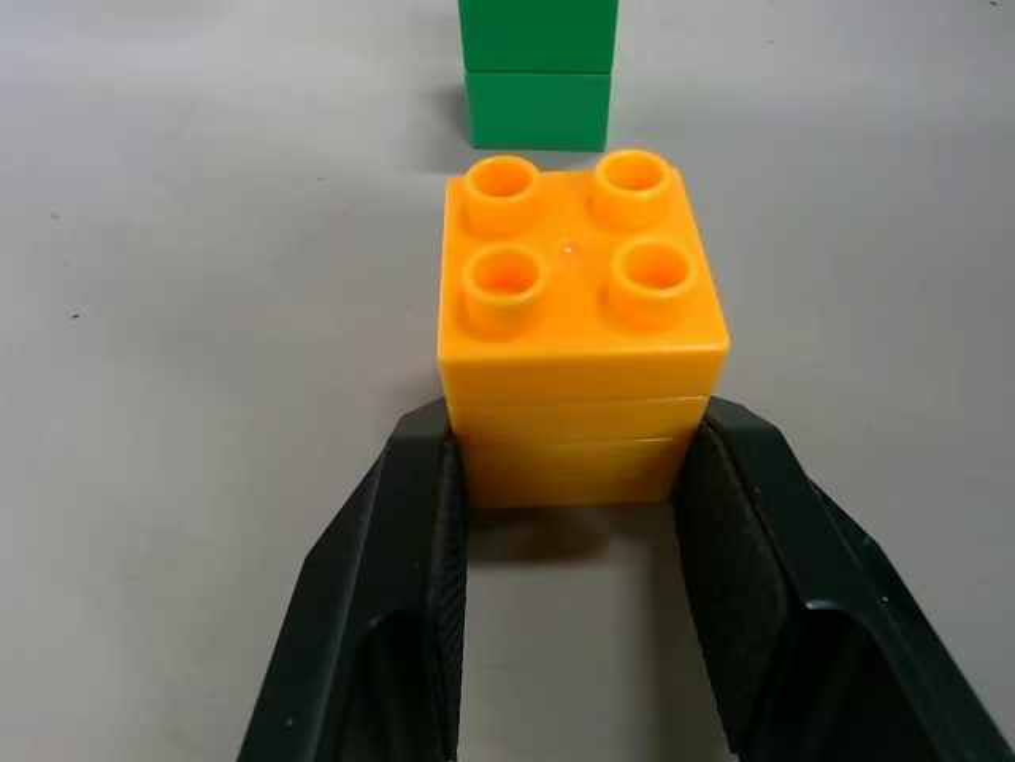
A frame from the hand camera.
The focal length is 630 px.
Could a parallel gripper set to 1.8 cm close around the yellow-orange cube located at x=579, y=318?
No.

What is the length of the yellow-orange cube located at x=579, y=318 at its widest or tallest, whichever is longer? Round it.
About 5 cm.

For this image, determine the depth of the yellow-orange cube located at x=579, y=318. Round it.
About 7 cm.

